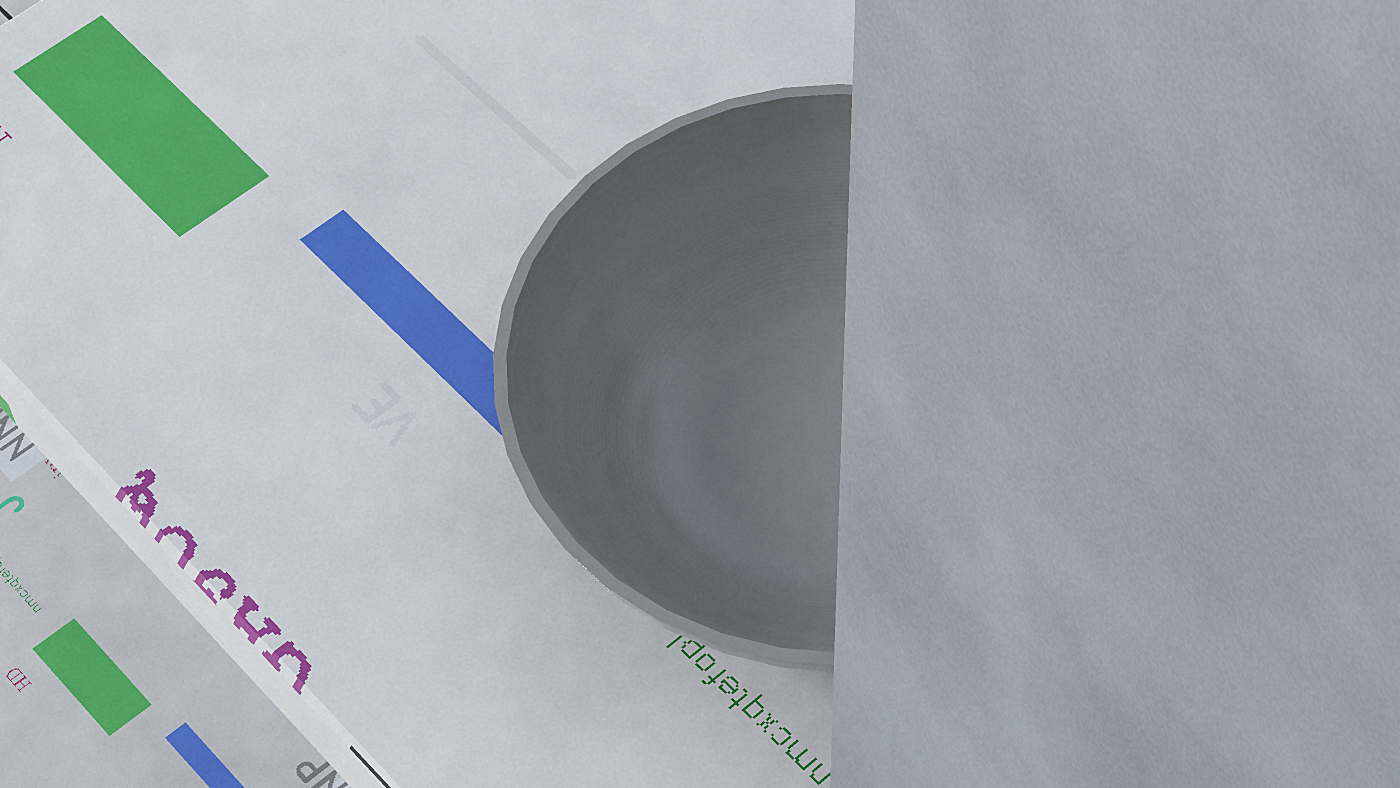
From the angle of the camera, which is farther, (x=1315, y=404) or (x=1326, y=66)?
(x=1315, y=404)

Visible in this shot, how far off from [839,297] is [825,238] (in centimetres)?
1.5

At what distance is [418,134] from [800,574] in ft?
0.532

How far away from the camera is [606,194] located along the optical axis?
0.703m

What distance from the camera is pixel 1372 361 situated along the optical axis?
335 mm

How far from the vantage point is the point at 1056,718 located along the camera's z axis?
1.582 ft

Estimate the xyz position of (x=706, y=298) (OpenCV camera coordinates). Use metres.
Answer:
(0.002, -0.023, 0.718)

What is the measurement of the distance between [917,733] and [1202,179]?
0.221 m

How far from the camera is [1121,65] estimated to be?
0.356 metres

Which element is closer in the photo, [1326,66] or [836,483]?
[1326,66]

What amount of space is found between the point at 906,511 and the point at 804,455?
0.648 ft

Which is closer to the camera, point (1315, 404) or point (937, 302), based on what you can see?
point (1315, 404)

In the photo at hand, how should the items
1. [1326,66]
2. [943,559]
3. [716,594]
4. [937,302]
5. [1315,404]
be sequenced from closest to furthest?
[1326,66]
[1315,404]
[937,302]
[943,559]
[716,594]

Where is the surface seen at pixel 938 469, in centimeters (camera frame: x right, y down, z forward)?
(3.8, 1.2, 47.7)

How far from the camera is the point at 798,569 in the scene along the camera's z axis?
680mm

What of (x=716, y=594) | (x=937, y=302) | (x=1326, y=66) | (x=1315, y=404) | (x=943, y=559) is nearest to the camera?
(x=1326, y=66)

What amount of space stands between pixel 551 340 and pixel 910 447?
22.1 centimetres

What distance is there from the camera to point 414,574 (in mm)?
687

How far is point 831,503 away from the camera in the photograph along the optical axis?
69.0cm

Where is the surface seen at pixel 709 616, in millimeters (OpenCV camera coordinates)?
(2, 49, 660)

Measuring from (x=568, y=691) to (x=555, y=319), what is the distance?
0.087 m

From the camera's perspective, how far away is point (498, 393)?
2.187 feet

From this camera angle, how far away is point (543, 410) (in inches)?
26.86
